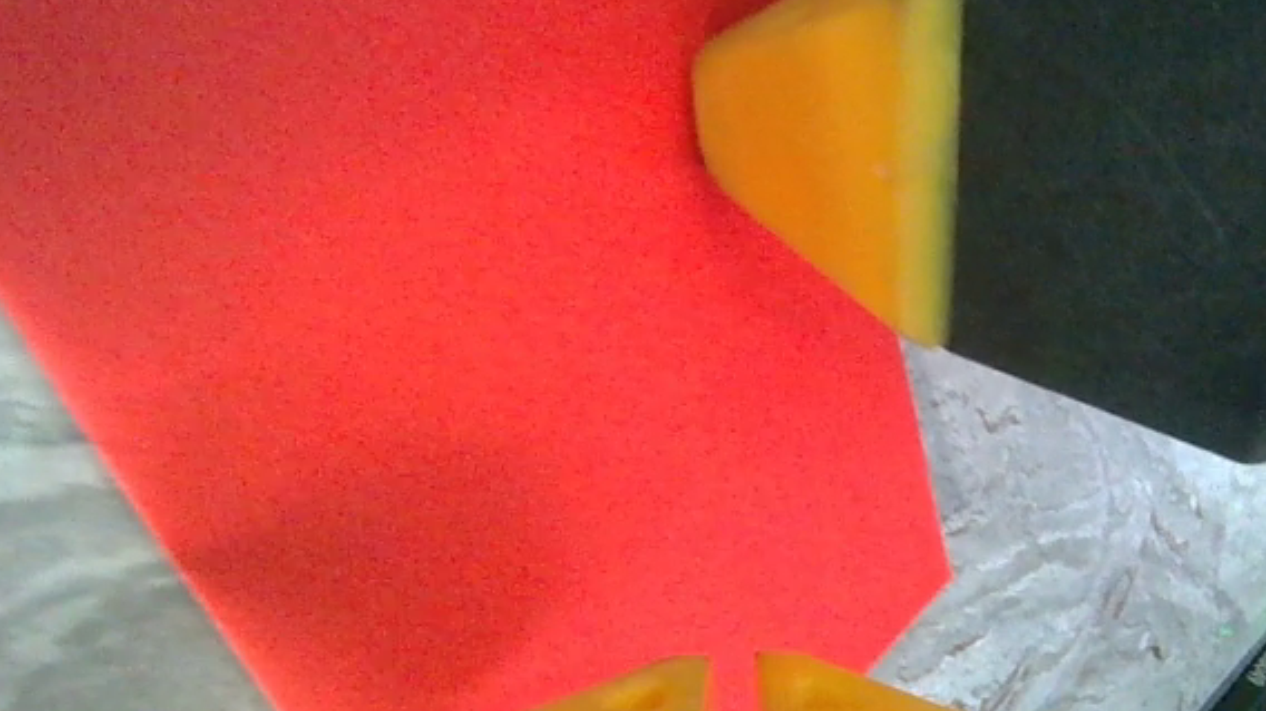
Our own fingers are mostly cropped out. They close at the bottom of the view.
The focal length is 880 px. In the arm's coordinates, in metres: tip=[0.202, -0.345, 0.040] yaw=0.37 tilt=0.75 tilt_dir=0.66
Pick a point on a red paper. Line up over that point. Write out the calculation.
Red paper: at (469, 404)
Going straight down, the gripper lands at: (595, 609)
Gap right in the picture ≈ -0.014 m
Gap up in the picture ≈ 0.030 m
Picture right, in the arm's axes = (cos(yaw), sin(yaw)) = (cos(0.37), sin(0.37)) = (0.932, 0.362)
Picture up, in the arm's axes = (-sin(yaw), cos(yaw)) = (-0.362, 0.932)
Move = gap right × picture right + gap up × picture up = -0.014 × (0.932, 0.362) + 0.030 × (-0.362, 0.932) = (-0.024, 0.023) m
Goal = tip + move = (0.202, -0.345) + (-0.024, 0.023) = (0.178, -0.322) m
Distance to move = √((-0.024)² + 0.023²) = 0.033 m
Lined up to begin with (within 0.02 m)? 0.033 ≥ 0.02, so no
